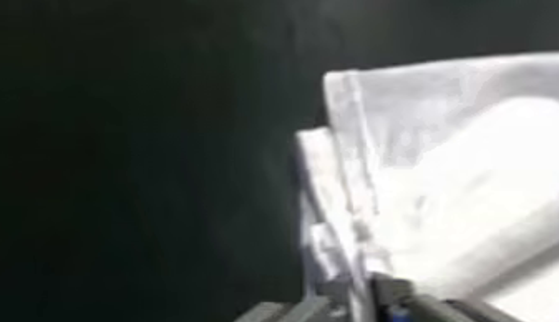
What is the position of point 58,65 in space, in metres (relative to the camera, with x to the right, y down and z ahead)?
(-0.171, -0.075, 0.446)

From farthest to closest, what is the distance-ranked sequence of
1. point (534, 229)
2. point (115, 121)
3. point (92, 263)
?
point (115, 121)
point (92, 263)
point (534, 229)

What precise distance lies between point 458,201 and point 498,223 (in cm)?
2.2

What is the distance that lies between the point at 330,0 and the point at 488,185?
22.3cm

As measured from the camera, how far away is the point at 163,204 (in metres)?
0.327

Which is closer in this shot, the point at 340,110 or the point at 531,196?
the point at 531,196

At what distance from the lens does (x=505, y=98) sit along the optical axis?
0.955 feet

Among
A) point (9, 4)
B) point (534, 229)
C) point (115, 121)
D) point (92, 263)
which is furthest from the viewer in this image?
point (9, 4)

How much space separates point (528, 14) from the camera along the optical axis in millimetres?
367

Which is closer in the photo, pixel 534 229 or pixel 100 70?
pixel 534 229

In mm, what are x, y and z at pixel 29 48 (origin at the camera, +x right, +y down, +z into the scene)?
(-204, -92, 470)

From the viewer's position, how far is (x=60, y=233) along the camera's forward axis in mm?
330

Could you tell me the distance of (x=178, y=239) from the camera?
308mm

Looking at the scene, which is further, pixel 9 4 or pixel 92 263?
pixel 9 4

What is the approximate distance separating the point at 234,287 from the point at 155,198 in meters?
0.083

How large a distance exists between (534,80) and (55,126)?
0.316 m

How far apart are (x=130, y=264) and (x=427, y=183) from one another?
0.540ft

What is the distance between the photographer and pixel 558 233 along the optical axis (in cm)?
24.9

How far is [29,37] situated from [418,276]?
15.54 inches

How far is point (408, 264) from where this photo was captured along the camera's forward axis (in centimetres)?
25.3

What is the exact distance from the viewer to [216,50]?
0.415 meters

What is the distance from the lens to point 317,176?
28.6 centimetres

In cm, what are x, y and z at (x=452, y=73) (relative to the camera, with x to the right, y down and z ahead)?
(9.8, -5.0, 30.1)
